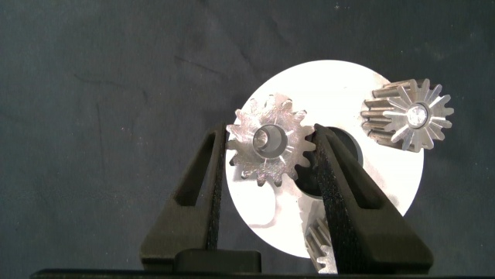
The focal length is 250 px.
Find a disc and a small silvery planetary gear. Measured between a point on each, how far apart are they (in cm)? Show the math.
Disc: at (327, 85), depth: about 16.6 cm
Small silvery planetary gear: at (271, 144), depth: about 11.5 cm
Gap across the image: about 5.7 cm
Depth gap = 16.6 - 11.5 = 5.1 cm
Distance = sqrt(gap across the image^2 + depth gap^2) = sqrt(5.7^2 + 5.1^2) = 7.6 cm
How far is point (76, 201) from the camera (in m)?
0.17
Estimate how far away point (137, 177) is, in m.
0.17
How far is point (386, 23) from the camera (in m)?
0.17
